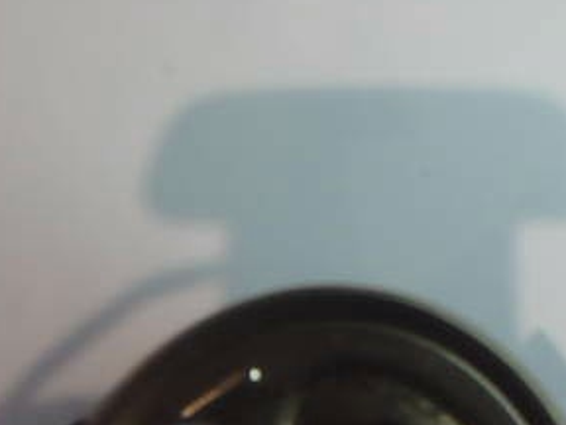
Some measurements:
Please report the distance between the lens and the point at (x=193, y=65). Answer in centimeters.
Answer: 19.1
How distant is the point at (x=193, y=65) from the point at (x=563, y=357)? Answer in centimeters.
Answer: 9.5
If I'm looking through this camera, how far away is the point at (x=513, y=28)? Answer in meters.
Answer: 0.182
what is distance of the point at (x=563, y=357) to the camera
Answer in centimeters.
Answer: 16.6
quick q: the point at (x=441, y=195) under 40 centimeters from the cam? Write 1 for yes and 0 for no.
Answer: 1
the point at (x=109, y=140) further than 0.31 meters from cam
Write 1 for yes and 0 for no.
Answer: 0
